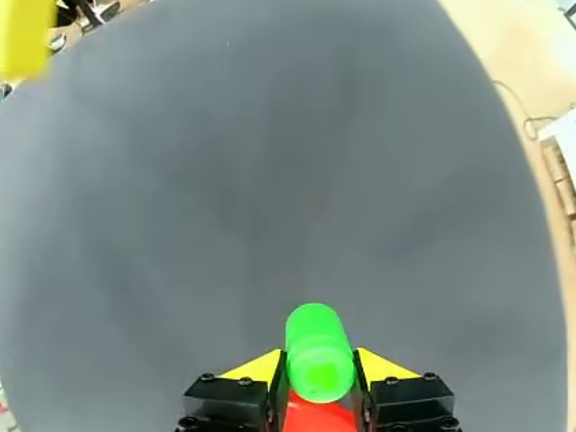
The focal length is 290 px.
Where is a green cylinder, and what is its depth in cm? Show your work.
Pixel: (317, 349)
Edge pixels: (285, 356), (353, 349)
Size in pixels = sqrt((353 - 285)^2 + (356 - 349)^2) = 68 px
Actual size ≈ 2.5 cm
Distance = focal length * actual size / size in pixels = 290 * 2.5 / 68 = 10.7 cm
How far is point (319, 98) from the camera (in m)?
0.219
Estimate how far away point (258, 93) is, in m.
0.214
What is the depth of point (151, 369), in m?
0.187
